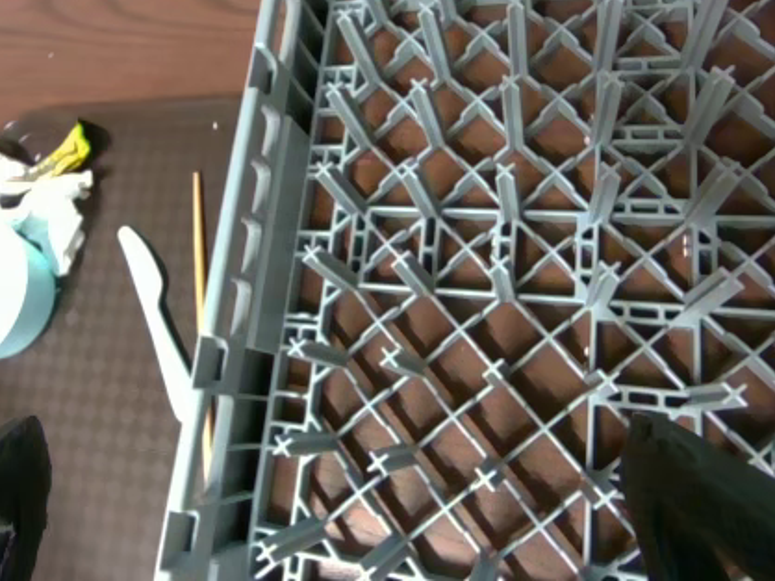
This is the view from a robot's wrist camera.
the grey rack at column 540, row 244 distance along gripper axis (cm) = 27.5
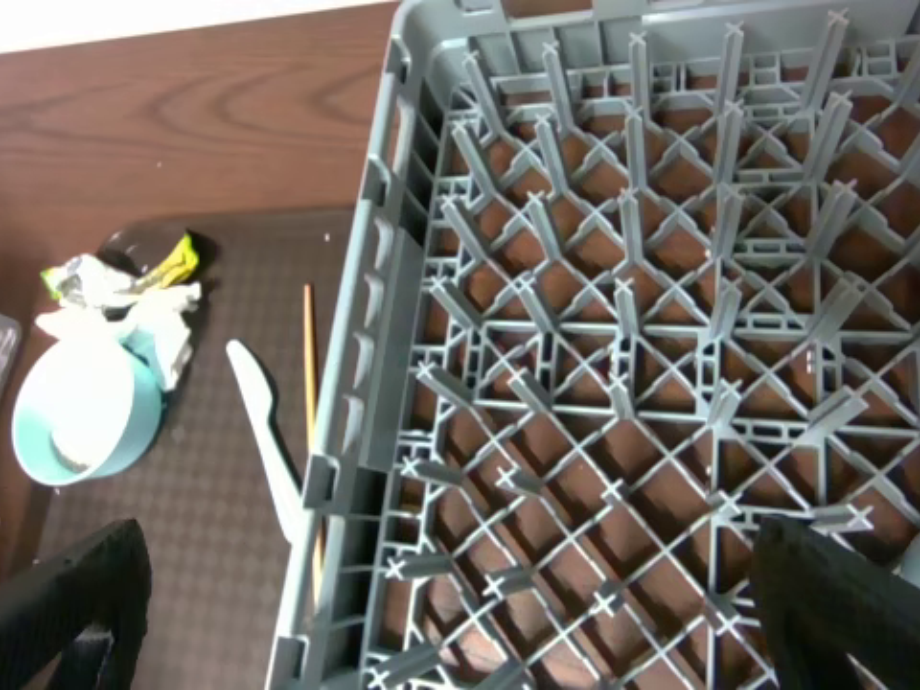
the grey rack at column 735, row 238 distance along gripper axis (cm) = 28.6
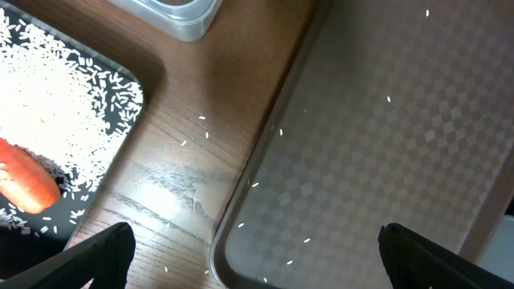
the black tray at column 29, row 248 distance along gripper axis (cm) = 9.3
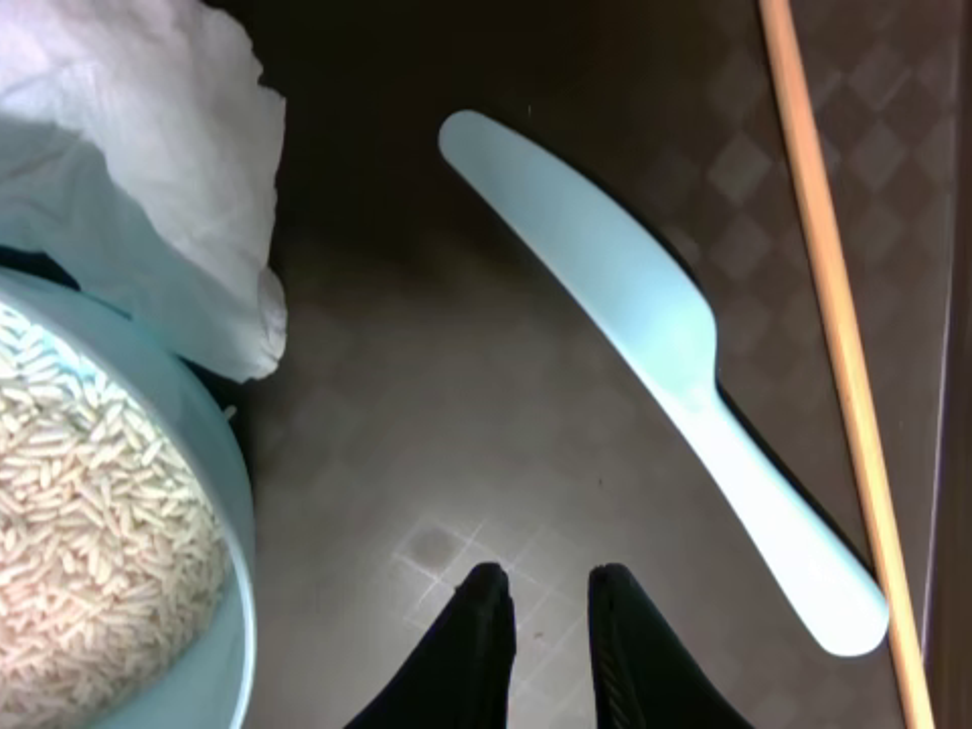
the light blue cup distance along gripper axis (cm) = 1.7
